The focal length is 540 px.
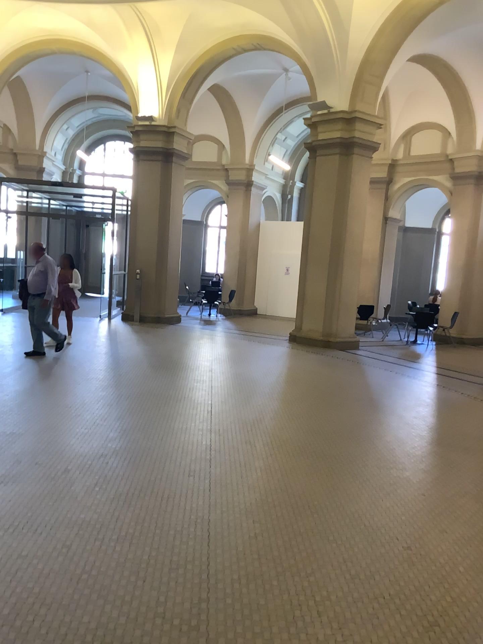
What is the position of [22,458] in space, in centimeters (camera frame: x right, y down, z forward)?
(-165, 108, 405)

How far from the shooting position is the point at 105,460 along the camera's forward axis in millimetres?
4129

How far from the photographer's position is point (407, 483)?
4082 millimetres

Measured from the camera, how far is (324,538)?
315 centimetres

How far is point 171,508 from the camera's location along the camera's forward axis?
342 cm

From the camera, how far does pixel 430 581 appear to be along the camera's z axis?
2.81 m

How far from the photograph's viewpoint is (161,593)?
2.54m

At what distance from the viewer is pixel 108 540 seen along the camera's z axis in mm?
2975

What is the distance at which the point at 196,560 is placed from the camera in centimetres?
284

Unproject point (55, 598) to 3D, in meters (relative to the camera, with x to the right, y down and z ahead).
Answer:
(-0.85, 1.30, 2.45)

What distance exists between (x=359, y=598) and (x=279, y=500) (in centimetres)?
107

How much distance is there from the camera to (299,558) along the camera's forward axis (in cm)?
292

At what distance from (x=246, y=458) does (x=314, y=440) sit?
2.69 ft

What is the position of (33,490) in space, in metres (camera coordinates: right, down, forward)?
(-1.37, 1.16, 3.53)
